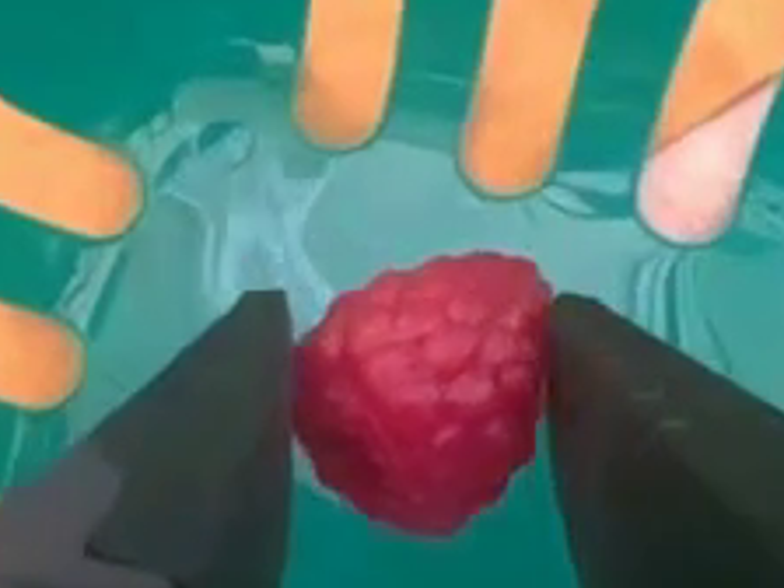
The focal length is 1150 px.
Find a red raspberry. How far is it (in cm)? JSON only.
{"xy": [421, 383], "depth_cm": 10.2}
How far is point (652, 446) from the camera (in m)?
0.08
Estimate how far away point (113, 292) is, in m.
0.18
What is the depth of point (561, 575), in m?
0.16
